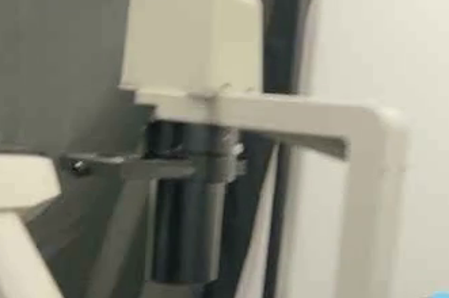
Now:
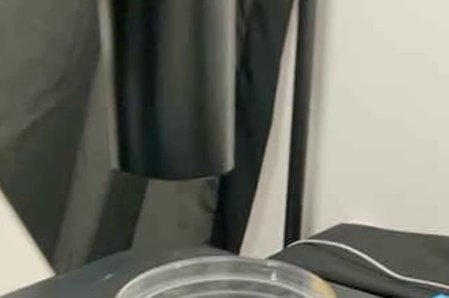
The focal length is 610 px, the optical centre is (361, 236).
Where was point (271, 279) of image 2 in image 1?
out of view
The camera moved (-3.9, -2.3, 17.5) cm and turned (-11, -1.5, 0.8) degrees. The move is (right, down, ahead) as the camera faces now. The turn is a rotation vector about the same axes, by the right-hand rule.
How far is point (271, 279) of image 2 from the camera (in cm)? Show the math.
Same point in image 1: out of view, so can't triangulate
Depth ≈ 28.3 cm
